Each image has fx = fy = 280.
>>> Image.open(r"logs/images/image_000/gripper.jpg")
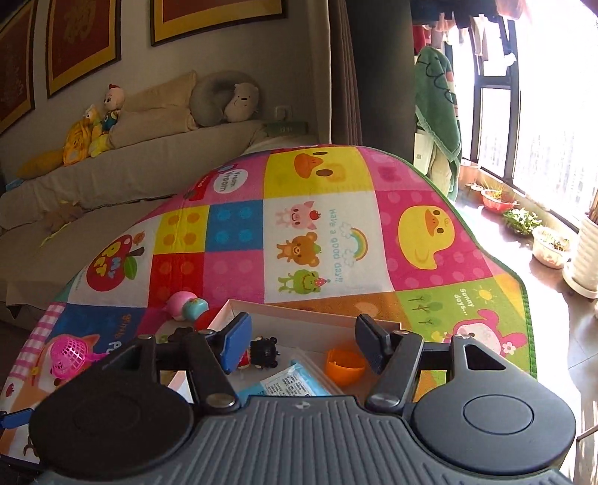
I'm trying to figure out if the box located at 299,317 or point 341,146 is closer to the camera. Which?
The box located at 299,317
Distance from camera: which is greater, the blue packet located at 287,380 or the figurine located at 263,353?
The figurine
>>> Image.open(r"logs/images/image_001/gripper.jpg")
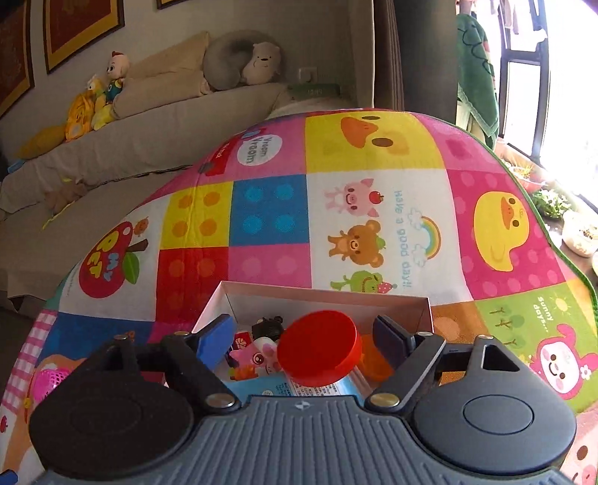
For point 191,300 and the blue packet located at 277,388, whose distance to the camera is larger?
Point 191,300
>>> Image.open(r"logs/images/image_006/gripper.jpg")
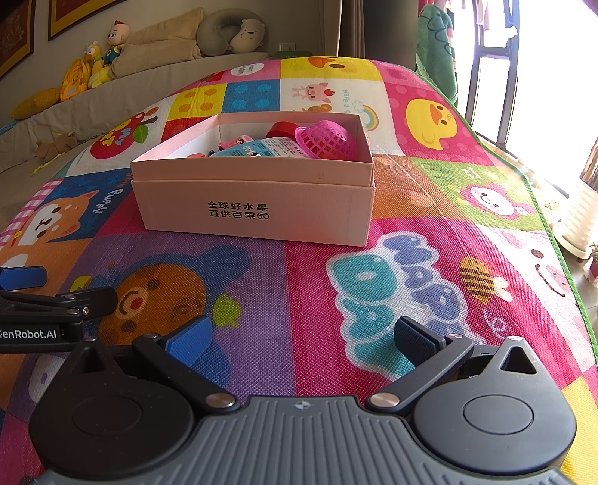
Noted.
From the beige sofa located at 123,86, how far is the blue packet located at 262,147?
1231 millimeters
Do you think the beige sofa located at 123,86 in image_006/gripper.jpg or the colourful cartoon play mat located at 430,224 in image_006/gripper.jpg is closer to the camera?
The colourful cartoon play mat
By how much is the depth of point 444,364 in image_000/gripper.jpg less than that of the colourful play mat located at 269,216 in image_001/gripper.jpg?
266 millimeters
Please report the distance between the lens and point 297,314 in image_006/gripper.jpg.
165 millimeters
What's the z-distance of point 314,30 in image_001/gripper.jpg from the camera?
864 millimeters
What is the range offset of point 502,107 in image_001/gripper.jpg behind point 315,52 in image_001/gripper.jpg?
1135 millimeters
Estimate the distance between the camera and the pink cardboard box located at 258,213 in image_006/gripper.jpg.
206 millimeters
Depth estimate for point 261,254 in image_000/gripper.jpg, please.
448 millimeters
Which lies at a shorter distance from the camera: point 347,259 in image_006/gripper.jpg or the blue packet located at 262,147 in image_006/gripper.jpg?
Point 347,259 in image_006/gripper.jpg
